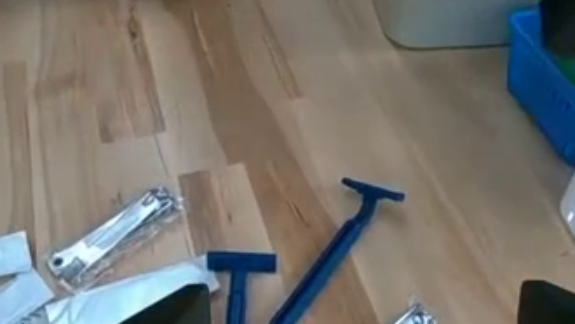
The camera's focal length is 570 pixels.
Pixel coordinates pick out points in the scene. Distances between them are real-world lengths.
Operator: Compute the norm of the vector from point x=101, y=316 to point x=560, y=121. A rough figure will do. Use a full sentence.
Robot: A straight line from point x=101, y=316 to point x=560, y=121 would be 31cm long.
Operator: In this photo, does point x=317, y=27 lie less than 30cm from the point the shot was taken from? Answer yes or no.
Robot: No
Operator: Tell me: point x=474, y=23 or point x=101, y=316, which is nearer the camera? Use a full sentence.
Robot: Between point x=474, y=23 and point x=101, y=316, the one that comes first in depth is point x=101, y=316.
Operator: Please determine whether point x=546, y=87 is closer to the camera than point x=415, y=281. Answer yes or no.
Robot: No
